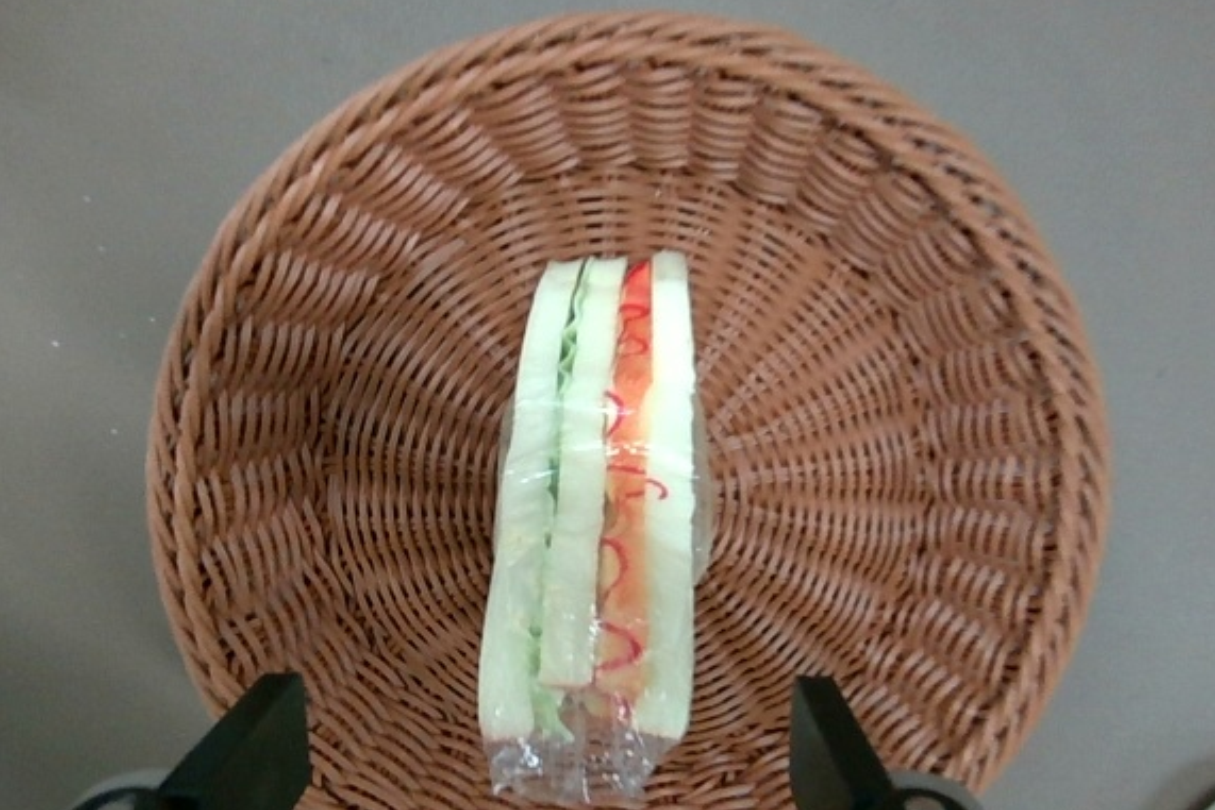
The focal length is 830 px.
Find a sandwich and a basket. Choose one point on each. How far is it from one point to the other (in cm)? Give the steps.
Sandwich: pixel (594, 521), depth: about 20.6 cm
Basket: pixel (888, 394), depth: about 28.9 cm
Gap in the image plane: about 10.7 cm
Depth gap = 28.9 - 20.6 = 8.3 cm
Distance = sqrt(gap in the image plane^2 + depth gap^2) = sqrt(10.7^2 + 8.3^2) = 13.5 cm
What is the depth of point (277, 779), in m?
0.135
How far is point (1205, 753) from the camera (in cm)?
33.1
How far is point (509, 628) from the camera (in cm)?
19.1
